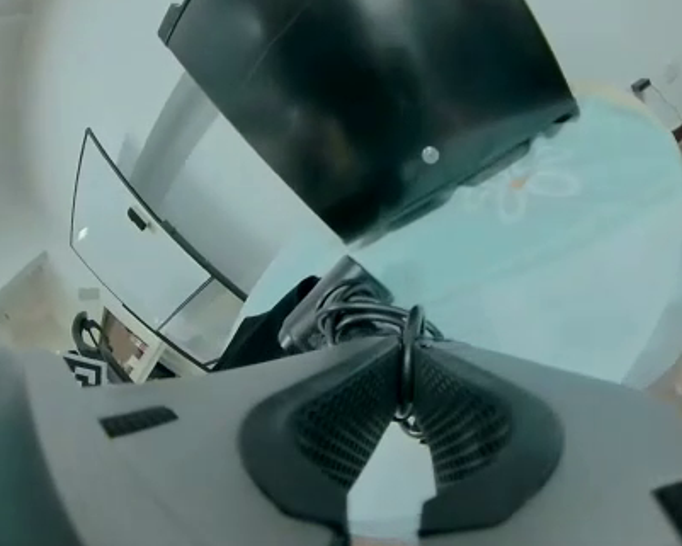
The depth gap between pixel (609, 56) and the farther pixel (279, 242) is 1.024 m.
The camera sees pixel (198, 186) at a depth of 1.222 m.
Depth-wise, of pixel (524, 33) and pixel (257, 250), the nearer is pixel (524, 33).
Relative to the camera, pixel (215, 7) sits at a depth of 0.212 m.
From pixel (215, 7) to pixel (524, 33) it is 0.381 m.
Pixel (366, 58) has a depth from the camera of 0.221 m.
